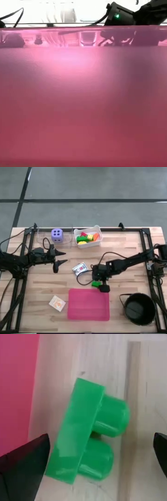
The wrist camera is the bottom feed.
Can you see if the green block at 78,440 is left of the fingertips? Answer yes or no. yes
